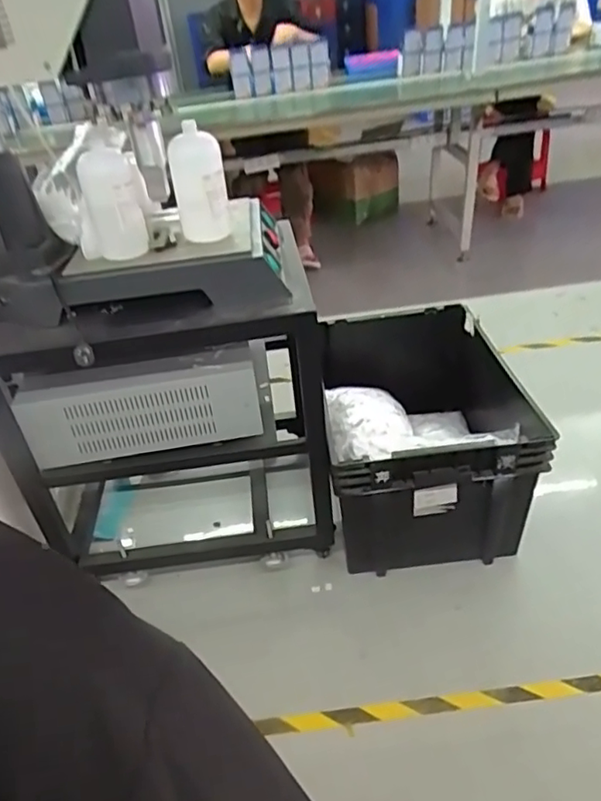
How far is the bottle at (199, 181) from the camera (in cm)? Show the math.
Edge pixels: (188, 119), (208, 243)
Actual size ~ 22.5 cm
Size in the image = sqrt((208 - 188)**2 + (243 - 119)**2) = 126 px
Focal length ~ 600 px
Distance = focal length * actual size / size in the image = 600 * 22.5 / 126 = 107.1 cm
